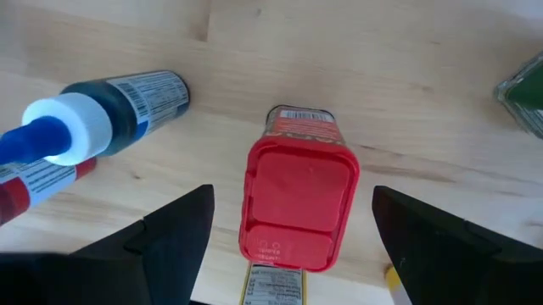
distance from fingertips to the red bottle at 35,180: 16 centimeters
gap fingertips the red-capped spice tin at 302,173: 1 centimeter
